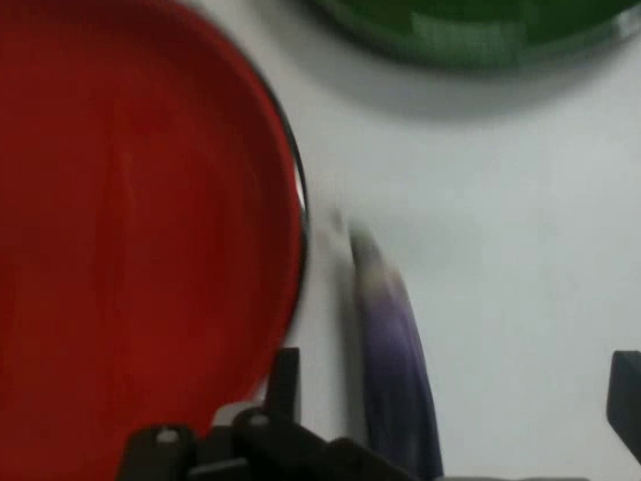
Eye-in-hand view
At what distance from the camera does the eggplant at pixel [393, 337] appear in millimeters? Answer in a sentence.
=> Measured from the camera, the eggplant at pixel [393, 337] is 282 mm away.
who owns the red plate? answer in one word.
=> unknown
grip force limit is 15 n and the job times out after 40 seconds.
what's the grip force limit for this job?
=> 15 n
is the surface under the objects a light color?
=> yes, the surface is whitish.
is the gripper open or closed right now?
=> the gripper is open.
